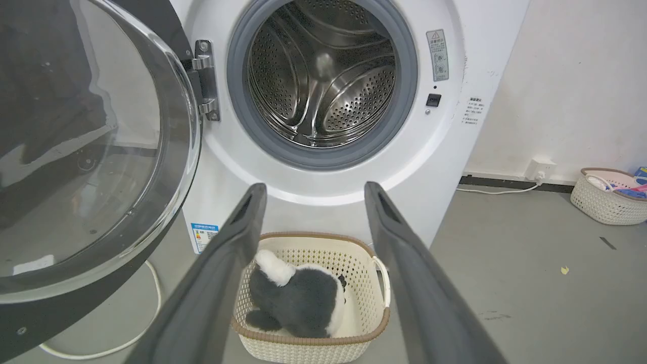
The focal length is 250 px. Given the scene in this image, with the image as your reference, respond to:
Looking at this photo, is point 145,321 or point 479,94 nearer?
point 479,94

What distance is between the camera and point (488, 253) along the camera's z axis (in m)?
0.780

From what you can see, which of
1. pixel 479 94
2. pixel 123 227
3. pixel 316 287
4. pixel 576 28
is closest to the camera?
pixel 123 227

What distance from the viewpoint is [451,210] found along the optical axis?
0.962m

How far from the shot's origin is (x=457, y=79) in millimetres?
415

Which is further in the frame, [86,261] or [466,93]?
[466,93]

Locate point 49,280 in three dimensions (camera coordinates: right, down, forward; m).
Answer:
(-0.251, 0.097, 0.214)

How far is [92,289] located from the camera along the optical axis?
0.888 feet

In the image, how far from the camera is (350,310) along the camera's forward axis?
560 mm

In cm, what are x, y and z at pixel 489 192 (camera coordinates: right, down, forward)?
(74.7, 7.4, 107.9)

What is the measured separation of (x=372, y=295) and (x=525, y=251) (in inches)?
25.41

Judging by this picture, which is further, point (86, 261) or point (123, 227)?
point (123, 227)

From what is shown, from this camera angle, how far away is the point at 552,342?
549 millimetres

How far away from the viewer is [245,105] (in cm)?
46.7

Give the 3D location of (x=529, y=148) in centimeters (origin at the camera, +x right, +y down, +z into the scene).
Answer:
(89.8, -11.8, 102.7)

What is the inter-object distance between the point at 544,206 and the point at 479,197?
0.277 metres

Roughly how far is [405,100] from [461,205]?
2.419 feet

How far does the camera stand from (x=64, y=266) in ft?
0.834

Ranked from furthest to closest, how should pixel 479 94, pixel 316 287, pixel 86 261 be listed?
pixel 316 287, pixel 479 94, pixel 86 261

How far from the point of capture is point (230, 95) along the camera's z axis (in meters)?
0.457

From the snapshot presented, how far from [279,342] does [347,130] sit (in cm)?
41.0

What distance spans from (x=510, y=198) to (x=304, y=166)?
1.025m

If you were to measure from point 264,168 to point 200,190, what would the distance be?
0.155 metres
